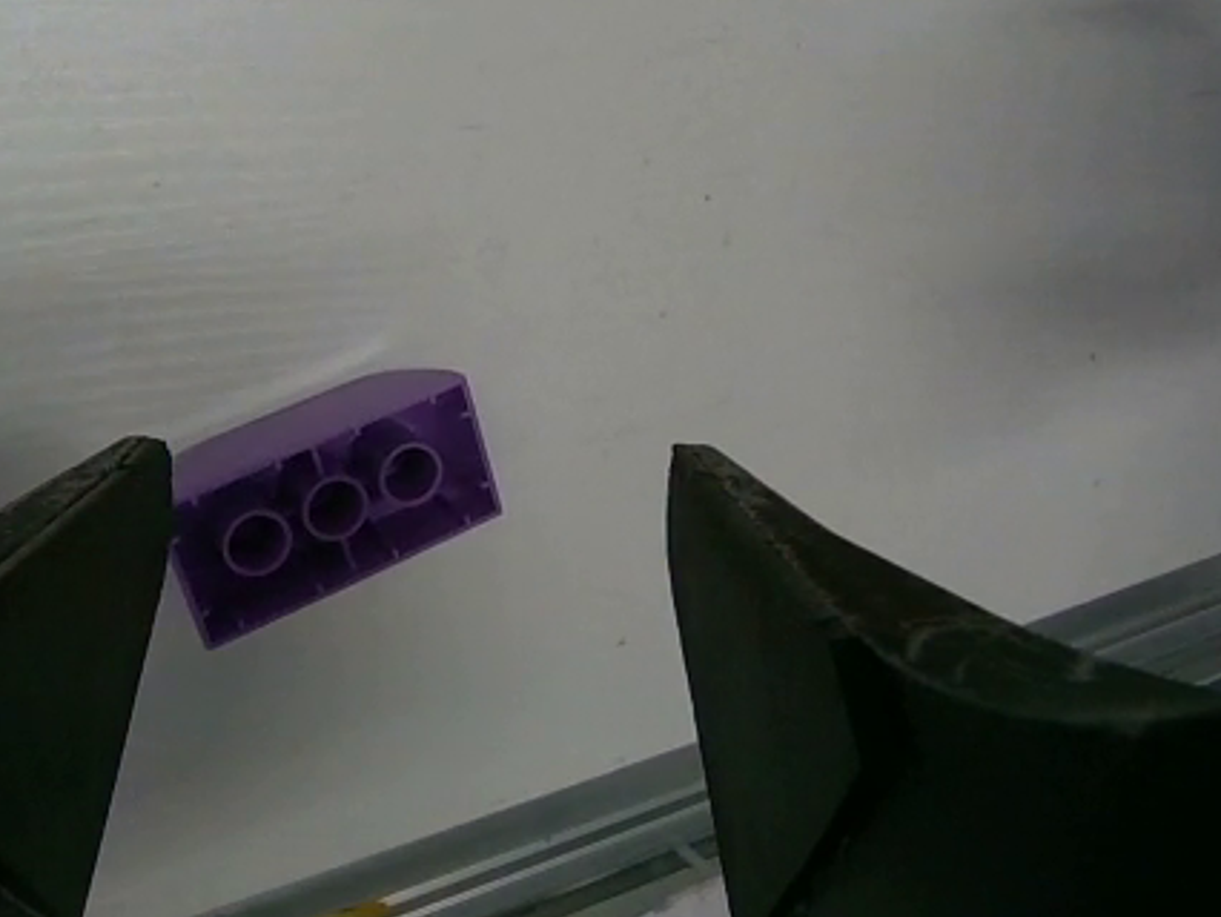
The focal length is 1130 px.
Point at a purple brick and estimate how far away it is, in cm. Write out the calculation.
Location: (365, 474)
Opposite edges: (292, 408), (362, 578)
Span in pixels = √((362 - 292)² + (578 - 408)²) = 184 px
Actual span ≈ 3.6 cm
Distance = focal length · actual span / span in pixels = 1130 · 3.6 / 184 = 22.1 cm
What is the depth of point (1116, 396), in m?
0.336
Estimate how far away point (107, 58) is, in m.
0.199
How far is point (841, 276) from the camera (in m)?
0.280
